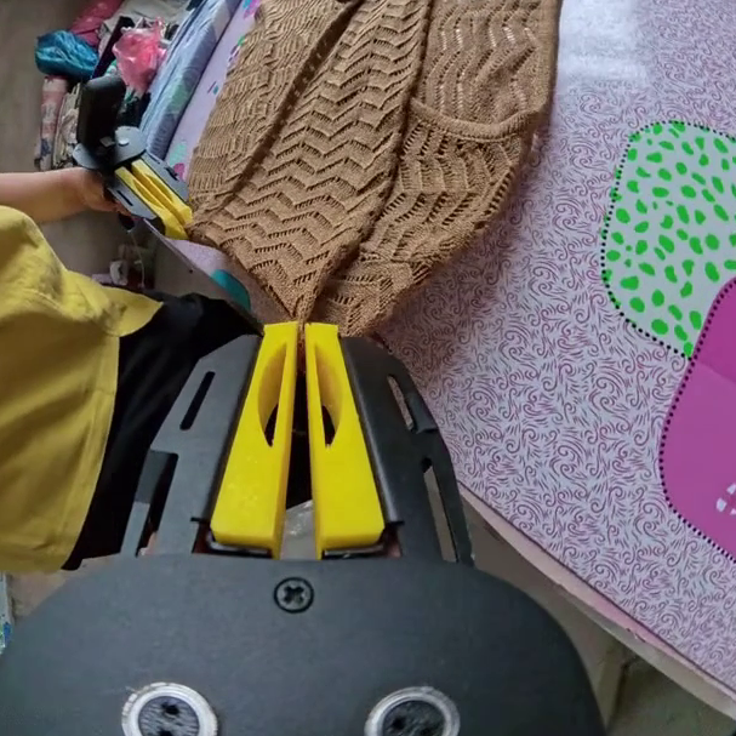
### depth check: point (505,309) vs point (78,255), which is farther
point (78,255)

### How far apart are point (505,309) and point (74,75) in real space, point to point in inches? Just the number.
106.5

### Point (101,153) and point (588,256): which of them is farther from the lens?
point (101,153)

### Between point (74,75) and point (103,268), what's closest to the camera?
point (74,75)

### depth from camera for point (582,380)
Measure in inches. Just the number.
7.3

